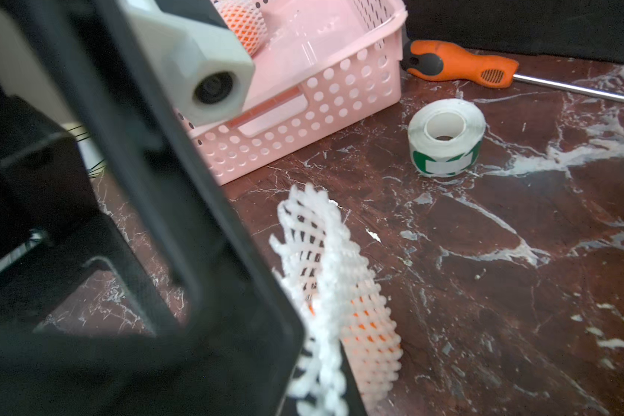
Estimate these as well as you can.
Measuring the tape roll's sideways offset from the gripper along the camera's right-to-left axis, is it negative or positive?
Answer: negative
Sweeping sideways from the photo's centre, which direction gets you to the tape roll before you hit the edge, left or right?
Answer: right
